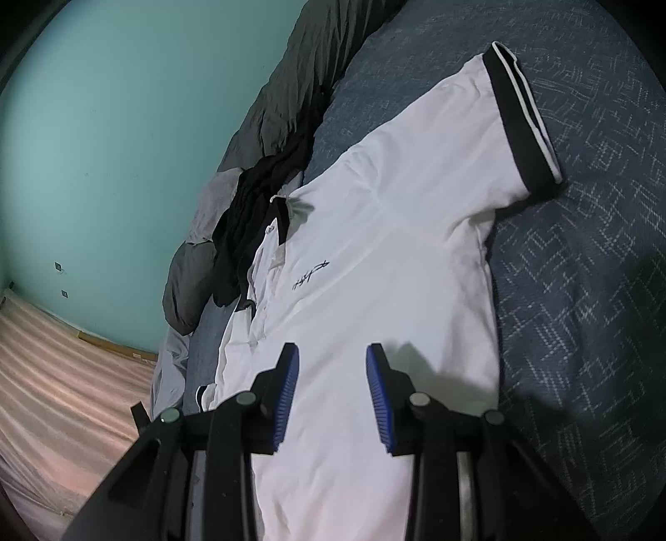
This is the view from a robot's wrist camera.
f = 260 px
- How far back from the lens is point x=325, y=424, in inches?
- 6.1in.
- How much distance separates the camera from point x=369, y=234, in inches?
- 7.8in.
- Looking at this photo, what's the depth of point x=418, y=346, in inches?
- 5.1in.
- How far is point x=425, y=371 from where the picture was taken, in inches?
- 4.7in.
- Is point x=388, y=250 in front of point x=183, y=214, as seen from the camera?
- Yes.
